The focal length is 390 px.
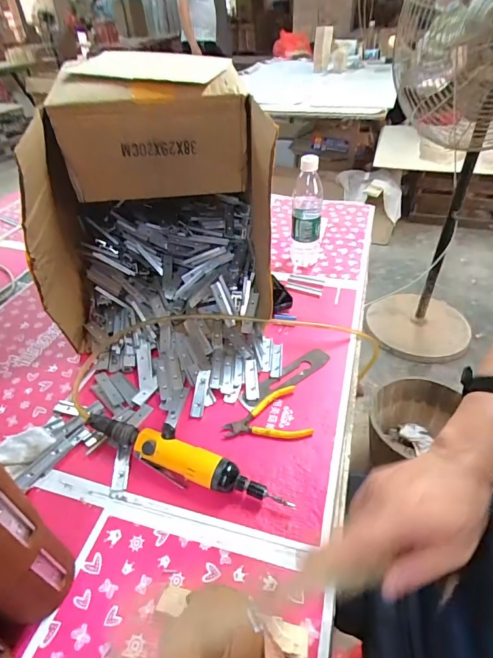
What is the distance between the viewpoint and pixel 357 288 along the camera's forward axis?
2.587 ft

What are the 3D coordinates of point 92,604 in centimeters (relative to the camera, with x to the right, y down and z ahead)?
(-16.1, 28.8, 40.8)

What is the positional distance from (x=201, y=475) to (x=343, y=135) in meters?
2.137

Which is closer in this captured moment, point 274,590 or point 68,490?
point 274,590

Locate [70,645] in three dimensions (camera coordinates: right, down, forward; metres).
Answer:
(-0.173, 0.310, 0.381)

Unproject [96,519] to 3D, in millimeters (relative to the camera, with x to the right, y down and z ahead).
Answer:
(-183, 232, 474)

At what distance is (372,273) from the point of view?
6.023 feet

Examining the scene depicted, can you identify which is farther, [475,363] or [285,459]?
[475,363]

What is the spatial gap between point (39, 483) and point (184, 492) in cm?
19.1

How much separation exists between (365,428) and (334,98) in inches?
57.52

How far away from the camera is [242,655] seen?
0.929 feet

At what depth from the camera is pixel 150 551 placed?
1.454ft

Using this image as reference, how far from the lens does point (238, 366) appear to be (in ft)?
2.096

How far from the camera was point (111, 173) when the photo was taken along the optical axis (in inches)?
23.62

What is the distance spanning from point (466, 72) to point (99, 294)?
41.62 inches

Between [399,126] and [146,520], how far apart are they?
253.5cm

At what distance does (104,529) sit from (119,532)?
0.018 metres

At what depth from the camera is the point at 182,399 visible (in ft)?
1.953

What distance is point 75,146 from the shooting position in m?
0.570

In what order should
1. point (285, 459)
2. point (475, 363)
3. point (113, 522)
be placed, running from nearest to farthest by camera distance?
point (113, 522) → point (285, 459) → point (475, 363)

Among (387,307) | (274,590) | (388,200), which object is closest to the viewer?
(274,590)

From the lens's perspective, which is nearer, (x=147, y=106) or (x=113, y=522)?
(x=113, y=522)

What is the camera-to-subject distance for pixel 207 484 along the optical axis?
47.7 centimetres
